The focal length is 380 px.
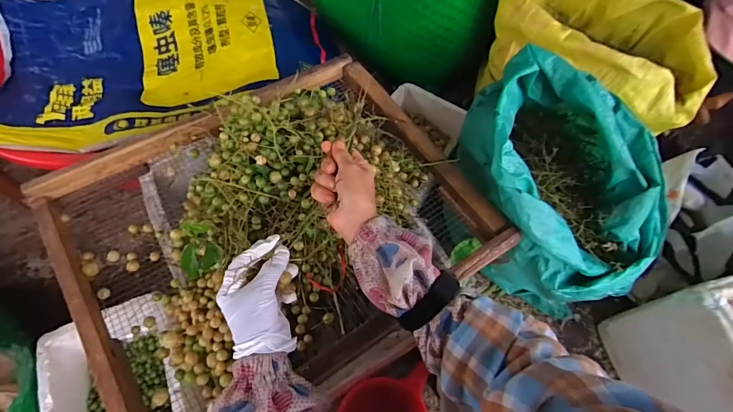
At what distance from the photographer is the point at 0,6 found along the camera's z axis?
867mm

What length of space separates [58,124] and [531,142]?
3.092ft

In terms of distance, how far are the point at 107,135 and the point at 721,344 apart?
1094 mm

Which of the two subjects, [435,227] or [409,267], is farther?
[435,227]

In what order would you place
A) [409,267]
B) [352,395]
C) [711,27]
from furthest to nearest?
[711,27], [352,395], [409,267]

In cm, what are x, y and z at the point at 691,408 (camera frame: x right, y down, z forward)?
(51.8, 32.2, 60.9)

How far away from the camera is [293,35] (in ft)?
3.144

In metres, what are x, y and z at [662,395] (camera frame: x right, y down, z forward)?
(0.505, 0.323, 0.653)

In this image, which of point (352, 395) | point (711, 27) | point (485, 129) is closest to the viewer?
point (485, 129)

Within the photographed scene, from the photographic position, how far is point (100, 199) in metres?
0.936

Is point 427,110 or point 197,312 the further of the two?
point 427,110

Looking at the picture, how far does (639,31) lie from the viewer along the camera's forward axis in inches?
32.98

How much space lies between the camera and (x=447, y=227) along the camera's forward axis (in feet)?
2.795

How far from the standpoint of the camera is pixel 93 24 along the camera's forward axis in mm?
914

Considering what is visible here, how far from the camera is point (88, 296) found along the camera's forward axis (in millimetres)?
507

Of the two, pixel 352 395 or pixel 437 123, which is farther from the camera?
pixel 437 123

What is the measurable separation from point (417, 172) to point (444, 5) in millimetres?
450

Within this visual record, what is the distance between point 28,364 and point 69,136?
0.421 m

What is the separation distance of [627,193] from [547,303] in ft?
0.961

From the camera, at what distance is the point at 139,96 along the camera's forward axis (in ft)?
2.742

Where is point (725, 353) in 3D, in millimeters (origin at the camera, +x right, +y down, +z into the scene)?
(507, 208, 541)

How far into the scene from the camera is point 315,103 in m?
0.622

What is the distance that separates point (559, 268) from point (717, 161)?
0.604 metres
